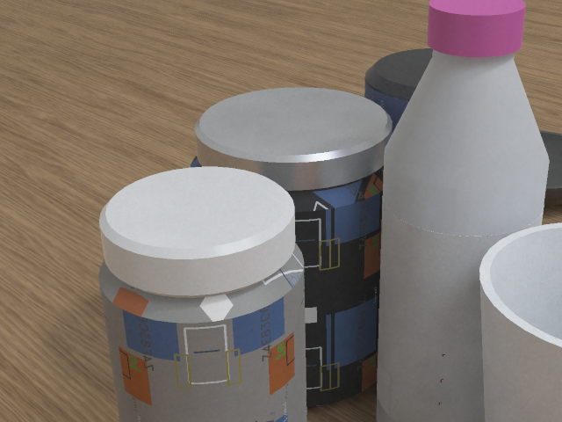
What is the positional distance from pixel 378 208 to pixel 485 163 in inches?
2.47

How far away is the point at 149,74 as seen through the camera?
76.7 cm

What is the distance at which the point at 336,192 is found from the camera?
0.311 m

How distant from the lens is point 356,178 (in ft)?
1.026

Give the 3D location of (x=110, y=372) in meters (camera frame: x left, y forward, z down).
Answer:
(0.077, 0.382, 0.073)

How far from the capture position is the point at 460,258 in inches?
11.02

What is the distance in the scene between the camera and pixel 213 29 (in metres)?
0.897

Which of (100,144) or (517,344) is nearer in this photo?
(517,344)

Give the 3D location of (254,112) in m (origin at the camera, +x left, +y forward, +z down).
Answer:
(0.011, 0.343, -0.040)

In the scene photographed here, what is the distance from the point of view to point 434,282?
0.287m

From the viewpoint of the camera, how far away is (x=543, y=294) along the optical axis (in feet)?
0.918

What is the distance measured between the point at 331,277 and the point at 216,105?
0.087m

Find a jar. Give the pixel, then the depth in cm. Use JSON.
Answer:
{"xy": [205, 299], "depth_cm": 22.5}

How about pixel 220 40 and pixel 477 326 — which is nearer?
pixel 477 326

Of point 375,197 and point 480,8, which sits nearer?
point 480,8

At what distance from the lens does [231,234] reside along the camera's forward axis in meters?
0.224

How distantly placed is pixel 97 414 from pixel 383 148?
164 mm

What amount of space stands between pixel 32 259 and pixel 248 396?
0.271m
